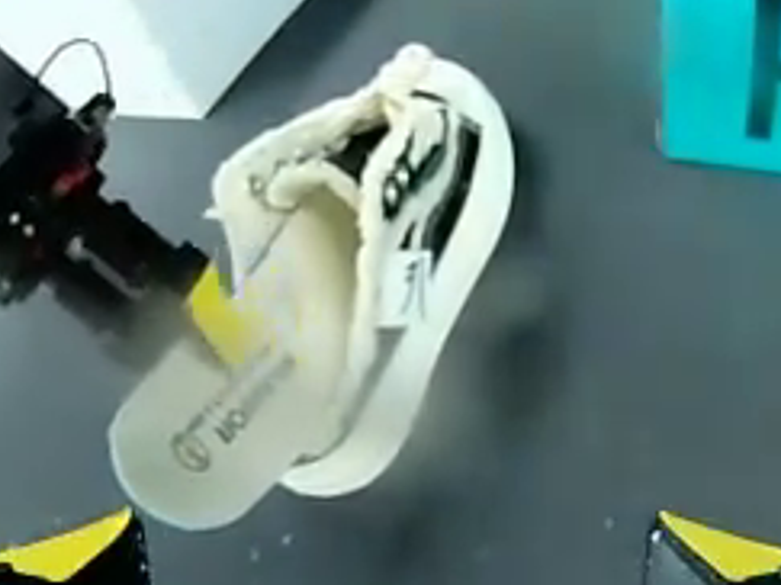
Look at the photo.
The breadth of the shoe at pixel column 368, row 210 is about 108 millimetres.
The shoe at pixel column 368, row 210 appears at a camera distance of 294 millimetres.
